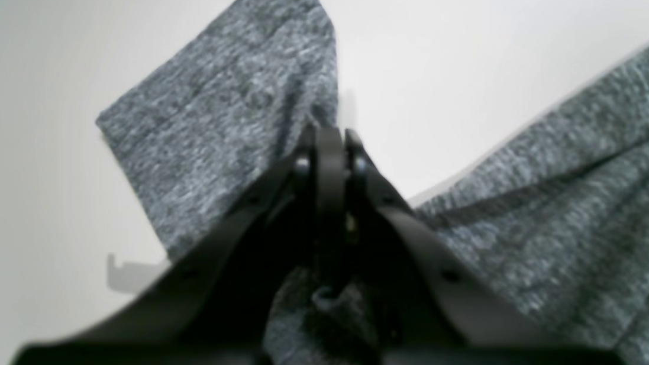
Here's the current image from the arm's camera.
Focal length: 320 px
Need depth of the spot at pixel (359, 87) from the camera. I'd say 14.0 cm.
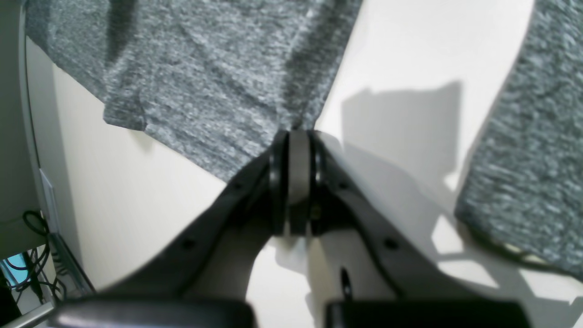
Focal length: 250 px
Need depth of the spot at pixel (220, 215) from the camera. I'd say 7.2 cm.
